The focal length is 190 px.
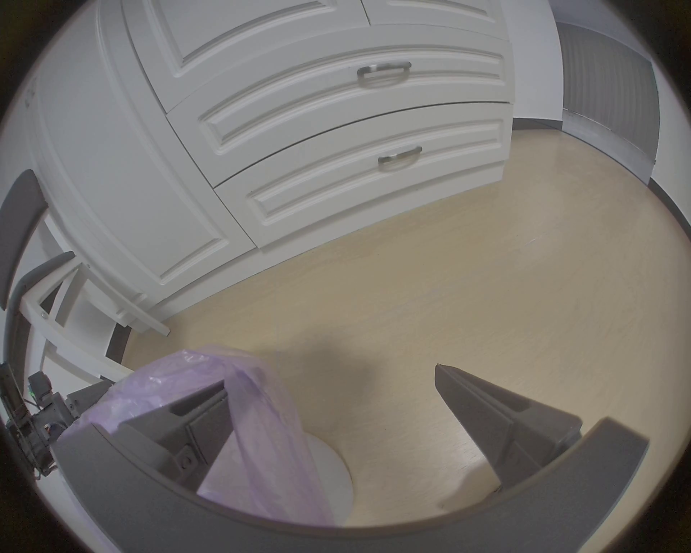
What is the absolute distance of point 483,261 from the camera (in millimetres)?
334

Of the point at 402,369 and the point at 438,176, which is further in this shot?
the point at 438,176

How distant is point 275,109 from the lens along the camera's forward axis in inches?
9.81

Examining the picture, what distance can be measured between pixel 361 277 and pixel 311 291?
119mm

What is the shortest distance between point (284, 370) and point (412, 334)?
0.242 meters

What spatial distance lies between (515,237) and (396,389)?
1.397 feet

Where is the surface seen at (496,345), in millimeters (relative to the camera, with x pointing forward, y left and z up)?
(237, -241, -109)

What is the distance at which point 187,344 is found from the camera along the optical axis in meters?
0.434

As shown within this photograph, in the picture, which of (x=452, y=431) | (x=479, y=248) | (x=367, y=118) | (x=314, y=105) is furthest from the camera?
(x=479, y=248)

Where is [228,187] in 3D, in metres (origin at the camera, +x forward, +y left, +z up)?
(0.326, 0.242, 0.185)

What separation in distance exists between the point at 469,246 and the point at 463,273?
80 millimetres

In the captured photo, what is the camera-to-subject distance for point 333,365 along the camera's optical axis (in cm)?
30.5

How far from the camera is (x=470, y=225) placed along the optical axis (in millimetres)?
402

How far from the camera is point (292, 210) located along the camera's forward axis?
1.332 feet

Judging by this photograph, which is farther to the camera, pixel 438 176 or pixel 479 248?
pixel 438 176

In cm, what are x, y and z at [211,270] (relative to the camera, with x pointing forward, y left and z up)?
(45.5, 37.6, 1.8)

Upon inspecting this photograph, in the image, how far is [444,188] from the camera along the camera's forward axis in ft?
1.514

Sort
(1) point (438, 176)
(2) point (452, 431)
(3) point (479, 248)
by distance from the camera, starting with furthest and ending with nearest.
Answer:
(1) point (438, 176) → (3) point (479, 248) → (2) point (452, 431)

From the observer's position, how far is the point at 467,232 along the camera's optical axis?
1.289 ft

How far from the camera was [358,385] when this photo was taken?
272 millimetres

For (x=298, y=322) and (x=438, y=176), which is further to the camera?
(x=438, y=176)

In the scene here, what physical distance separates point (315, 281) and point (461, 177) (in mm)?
497

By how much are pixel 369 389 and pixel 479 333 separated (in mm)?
200
